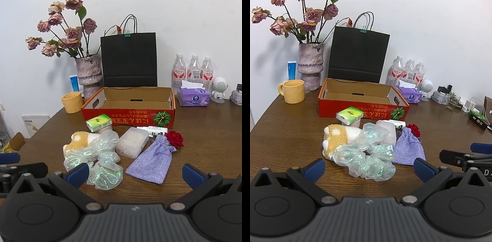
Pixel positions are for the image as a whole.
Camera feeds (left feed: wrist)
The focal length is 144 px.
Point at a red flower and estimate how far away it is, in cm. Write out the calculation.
Position in the image: (174, 139)
Edges: (168, 130), (182, 146)
Size in the image = √((182 − 168)² + (146 − 130)²) = 21 px
Real size ≈ 6.0 cm
Distance from the camera = focal length × real size ÷ size in the image = 144 × 6.0 ÷ 21 = 41.1 cm
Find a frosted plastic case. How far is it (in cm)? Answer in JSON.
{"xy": [132, 142], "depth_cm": 36.4}
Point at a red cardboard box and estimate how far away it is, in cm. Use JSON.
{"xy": [128, 115], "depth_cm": 47.4}
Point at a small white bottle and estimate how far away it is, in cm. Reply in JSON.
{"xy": [155, 129], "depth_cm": 43.4}
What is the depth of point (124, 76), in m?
0.629
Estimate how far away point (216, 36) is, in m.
0.524
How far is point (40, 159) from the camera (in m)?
0.381
